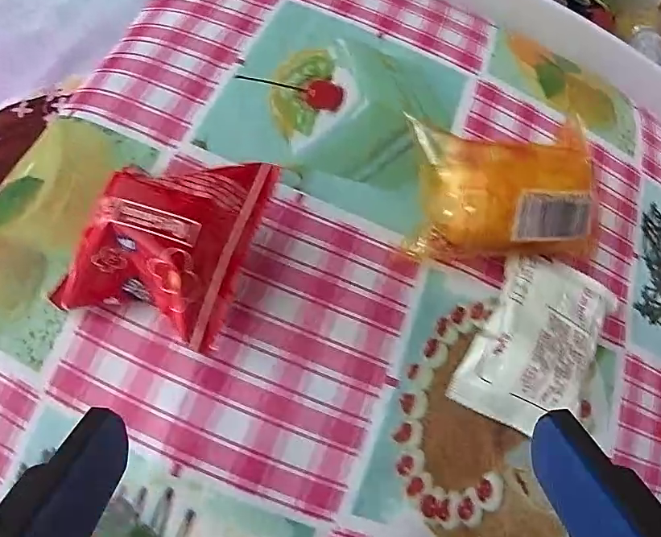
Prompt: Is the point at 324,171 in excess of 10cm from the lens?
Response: Yes.

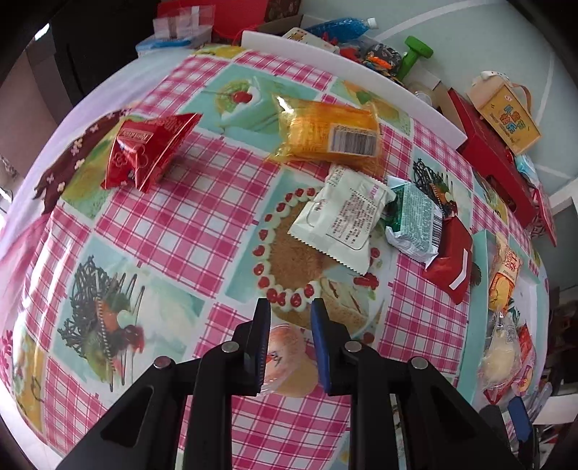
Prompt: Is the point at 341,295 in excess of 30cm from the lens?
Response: No.

